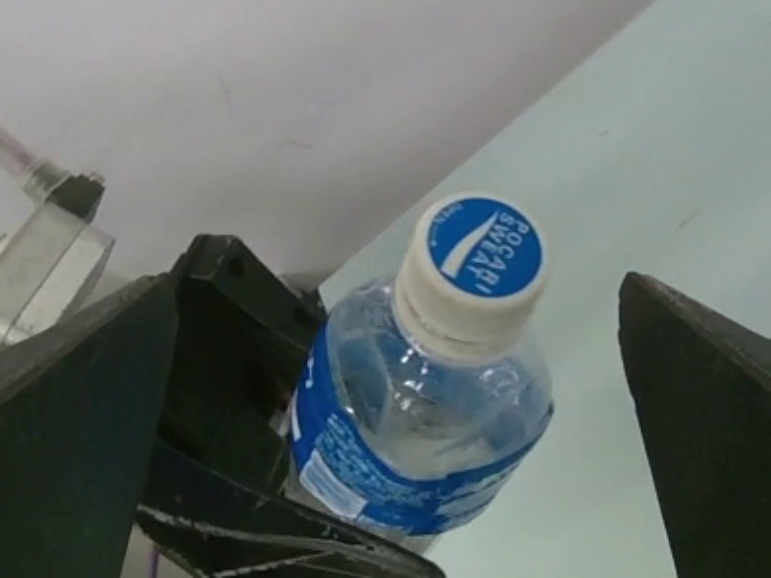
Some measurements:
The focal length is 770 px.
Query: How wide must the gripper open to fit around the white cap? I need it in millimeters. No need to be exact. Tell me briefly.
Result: The real-world width of the white cap is close to 31 mm.
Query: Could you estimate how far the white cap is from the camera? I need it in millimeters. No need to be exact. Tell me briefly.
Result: In this image, the depth of the white cap is roughly 168 mm.
